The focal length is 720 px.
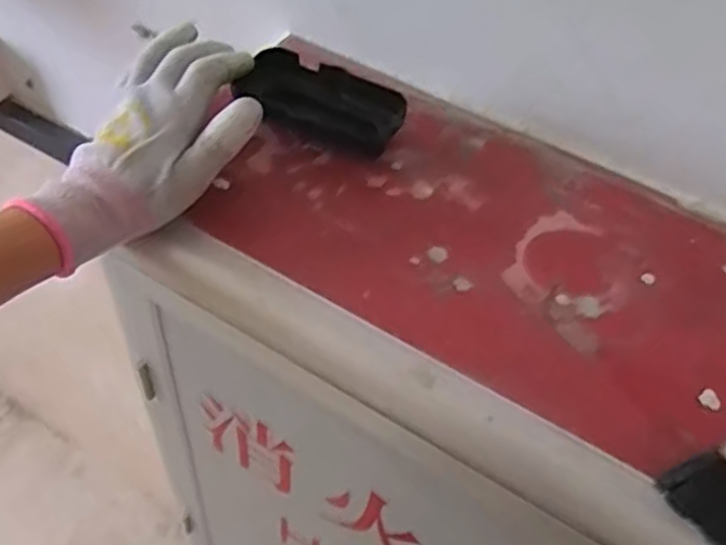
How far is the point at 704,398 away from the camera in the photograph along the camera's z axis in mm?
361

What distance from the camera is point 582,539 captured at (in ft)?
1.126

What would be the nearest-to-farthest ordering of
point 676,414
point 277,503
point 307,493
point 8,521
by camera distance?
point 676,414 < point 307,493 < point 277,503 < point 8,521

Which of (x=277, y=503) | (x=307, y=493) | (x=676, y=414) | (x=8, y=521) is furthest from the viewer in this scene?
(x=8, y=521)

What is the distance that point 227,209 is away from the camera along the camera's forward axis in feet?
1.342

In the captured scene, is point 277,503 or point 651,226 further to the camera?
point 277,503

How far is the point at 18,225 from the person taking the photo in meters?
0.331

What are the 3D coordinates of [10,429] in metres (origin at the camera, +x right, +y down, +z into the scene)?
(-0.841, 0.374, 1.680)

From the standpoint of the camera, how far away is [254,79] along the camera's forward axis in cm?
45.6

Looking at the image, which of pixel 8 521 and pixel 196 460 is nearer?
pixel 196 460

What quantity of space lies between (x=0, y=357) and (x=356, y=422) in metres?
1.569

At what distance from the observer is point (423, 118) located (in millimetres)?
473

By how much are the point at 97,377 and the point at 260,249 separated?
4.718 feet

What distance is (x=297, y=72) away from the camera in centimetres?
45.8

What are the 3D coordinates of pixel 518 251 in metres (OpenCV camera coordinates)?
(0.086, -0.012, 0.406)

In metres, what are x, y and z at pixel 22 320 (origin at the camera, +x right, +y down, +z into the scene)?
(-0.799, 0.113, 1.654)

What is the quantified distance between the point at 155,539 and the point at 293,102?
1401mm

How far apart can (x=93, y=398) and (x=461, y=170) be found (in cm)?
147.7

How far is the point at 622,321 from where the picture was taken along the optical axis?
0.386 meters

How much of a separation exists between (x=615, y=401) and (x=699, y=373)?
47mm

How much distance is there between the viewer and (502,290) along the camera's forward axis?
0.392 meters

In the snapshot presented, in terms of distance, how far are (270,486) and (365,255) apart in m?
0.234

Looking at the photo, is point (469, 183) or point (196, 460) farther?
point (196, 460)
